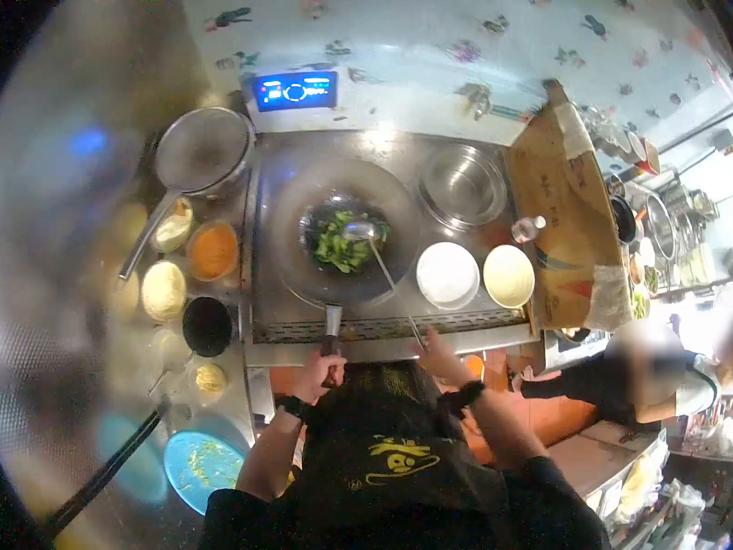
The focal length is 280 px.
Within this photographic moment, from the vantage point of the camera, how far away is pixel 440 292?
81.5 cm

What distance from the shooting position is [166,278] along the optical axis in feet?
2.214

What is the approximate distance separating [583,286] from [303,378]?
2.891 ft

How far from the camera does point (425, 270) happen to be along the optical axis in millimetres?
818

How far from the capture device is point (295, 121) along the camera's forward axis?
810 mm

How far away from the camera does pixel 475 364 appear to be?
1094 mm

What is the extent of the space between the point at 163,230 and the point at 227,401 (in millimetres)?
558

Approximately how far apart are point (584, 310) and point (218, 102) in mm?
1382

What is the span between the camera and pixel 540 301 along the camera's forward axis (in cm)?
82.0

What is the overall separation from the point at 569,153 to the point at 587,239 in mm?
269

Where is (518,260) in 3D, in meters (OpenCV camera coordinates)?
(0.496, -0.049, 0.825)

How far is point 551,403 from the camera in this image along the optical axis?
1471mm

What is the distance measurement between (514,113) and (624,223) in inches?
22.72

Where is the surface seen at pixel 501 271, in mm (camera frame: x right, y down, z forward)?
(431, -12, 832)

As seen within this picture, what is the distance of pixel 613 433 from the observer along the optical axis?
1086mm

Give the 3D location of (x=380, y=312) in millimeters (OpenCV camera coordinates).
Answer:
(39, 109, 817)

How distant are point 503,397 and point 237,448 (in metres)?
1.632

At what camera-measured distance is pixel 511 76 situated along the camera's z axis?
24.25 inches
